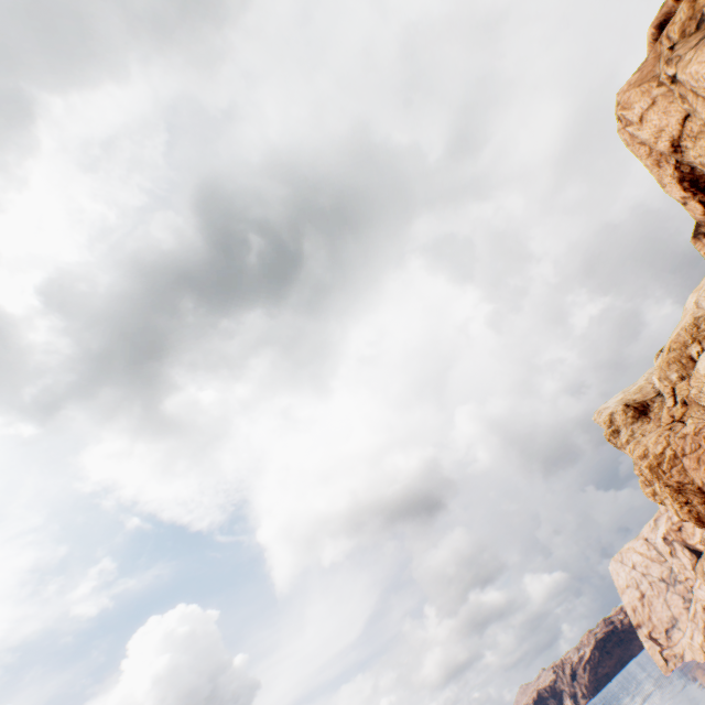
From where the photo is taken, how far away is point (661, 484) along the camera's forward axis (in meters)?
50.2

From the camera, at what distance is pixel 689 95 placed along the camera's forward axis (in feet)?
36.0

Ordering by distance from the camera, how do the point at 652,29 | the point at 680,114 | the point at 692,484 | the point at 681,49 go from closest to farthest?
1. the point at 681,49
2. the point at 680,114
3. the point at 652,29
4. the point at 692,484

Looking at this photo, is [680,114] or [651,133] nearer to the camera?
[680,114]

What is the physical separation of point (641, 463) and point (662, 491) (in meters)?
4.56

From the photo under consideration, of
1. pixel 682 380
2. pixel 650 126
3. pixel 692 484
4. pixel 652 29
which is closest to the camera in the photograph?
pixel 650 126

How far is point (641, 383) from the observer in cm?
6544

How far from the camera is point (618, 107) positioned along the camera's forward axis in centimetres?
1488

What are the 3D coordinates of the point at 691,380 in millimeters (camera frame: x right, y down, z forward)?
(48677, 4037, 50656)

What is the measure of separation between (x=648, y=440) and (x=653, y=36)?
189 ft

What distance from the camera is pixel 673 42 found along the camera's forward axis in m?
13.3

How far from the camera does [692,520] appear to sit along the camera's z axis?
49.5m

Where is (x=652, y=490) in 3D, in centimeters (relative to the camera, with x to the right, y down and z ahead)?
(4694, 2162, 5512)

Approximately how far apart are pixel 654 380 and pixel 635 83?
6012 centimetres

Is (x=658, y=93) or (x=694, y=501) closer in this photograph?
(x=658, y=93)

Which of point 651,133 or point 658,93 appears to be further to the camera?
point 651,133

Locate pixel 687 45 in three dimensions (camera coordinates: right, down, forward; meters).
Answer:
(10.80, -9.88, 11.35)

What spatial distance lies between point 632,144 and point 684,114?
3.01 meters

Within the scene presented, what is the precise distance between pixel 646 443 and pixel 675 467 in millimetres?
7203

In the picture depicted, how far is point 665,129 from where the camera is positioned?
13281 mm

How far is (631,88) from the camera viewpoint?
14.1 m

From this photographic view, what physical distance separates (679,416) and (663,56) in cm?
5752

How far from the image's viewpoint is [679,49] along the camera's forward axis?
39.3ft
